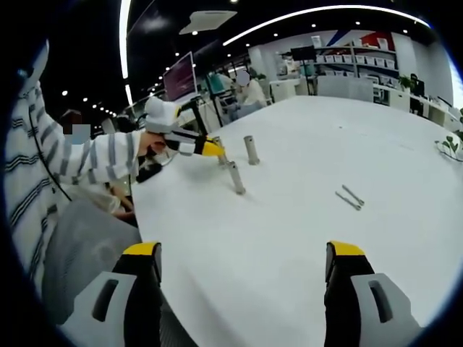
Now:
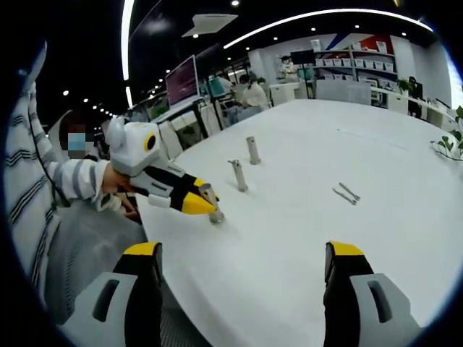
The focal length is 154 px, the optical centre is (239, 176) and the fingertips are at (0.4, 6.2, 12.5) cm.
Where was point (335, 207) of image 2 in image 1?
[338, 211]
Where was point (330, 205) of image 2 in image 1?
[333, 210]
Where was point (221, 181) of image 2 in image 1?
[218, 182]
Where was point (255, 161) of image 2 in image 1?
[254, 161]
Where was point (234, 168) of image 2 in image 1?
[230, 170]
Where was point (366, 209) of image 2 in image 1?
[370, 213]
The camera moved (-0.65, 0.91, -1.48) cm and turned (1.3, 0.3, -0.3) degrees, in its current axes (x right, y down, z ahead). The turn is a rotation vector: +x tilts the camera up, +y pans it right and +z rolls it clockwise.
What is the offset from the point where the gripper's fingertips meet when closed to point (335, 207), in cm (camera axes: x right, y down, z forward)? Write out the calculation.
Match in image 1: (338, 211)
Lens distortion: too large to triangulate
Depth ≈ 20.0 cm
Right of the camera ≈ 15.0 cm
Down from the camera ≈ 4.8 cm
Offset = (right, down, depth) − fingertips = (15.0, 4.8, 20.0) − (0.4, 6.2, 12.5) = (14.6, -1.4, 7.5) cm
Between the fingers? no
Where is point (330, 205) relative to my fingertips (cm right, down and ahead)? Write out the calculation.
Match in image 1: (333, 210)
Lens distortion: too large to triangulate
Depth ≈ 20.7 cm
Right of the camera ≈ 14.4 cm
Down from the camera ≈ 4.5 cm
Offset = (right, down, depth) − fingertips = (14.4, 4.5, 20.7) − (0.4, 6.2, 12.5) = (14.0, -1.7, 8.2) cm
Between the fingers? no
